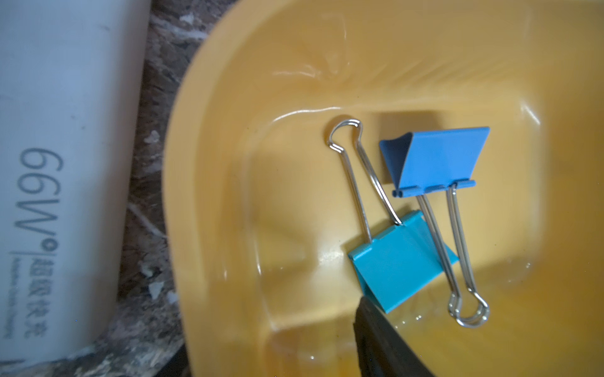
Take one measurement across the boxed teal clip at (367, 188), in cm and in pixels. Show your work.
Real size ≈ 9.5 cm
Opposite edges: (342, 122), (410, 296)
Apparent size = √((410 − 342)² + (296 − 122)²) = 187 px
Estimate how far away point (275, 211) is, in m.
0.110
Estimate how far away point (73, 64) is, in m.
0.066
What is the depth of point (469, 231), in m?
0.146
